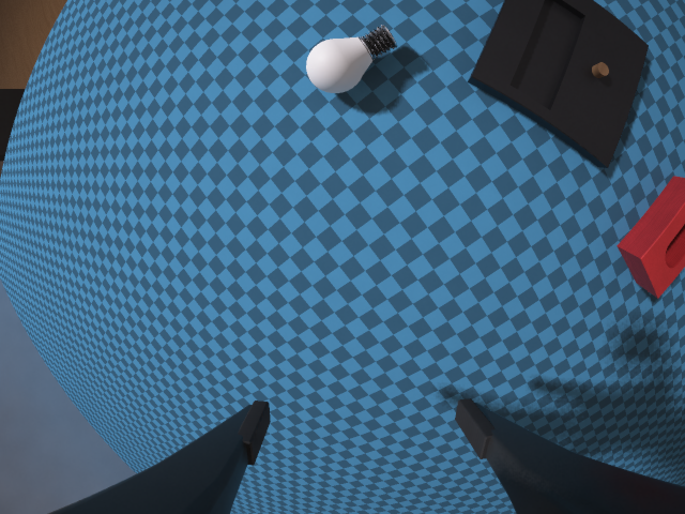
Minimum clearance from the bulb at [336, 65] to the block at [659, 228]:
16.4 centimetres
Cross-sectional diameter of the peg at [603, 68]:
0.7 centimetres
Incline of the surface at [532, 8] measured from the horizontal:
0°
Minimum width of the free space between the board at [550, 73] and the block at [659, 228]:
4.5 centimetres
